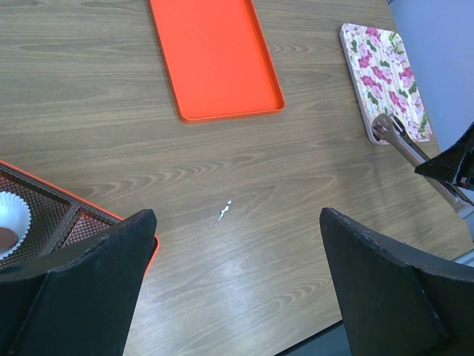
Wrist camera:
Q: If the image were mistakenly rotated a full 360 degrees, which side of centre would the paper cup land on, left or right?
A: Left
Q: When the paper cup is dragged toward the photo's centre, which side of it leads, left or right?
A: Right
